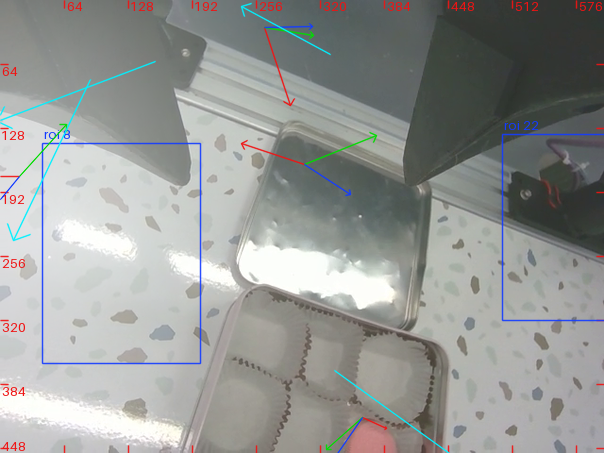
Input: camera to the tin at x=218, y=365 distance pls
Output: 258 mm
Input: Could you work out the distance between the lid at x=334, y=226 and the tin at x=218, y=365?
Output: 180 mm
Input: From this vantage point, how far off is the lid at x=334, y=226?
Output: 378 mm
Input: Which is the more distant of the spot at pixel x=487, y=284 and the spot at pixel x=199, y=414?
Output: the spot at pixel x=487, y=284
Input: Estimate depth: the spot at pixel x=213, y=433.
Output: 276 mm
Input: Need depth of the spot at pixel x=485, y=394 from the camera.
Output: 366 mm
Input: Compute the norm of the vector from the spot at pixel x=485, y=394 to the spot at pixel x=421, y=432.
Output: 106 mm
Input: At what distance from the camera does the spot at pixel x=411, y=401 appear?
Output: 317 mm
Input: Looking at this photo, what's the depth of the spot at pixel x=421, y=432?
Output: 303 mm
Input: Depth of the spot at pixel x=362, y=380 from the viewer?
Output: 324 mm
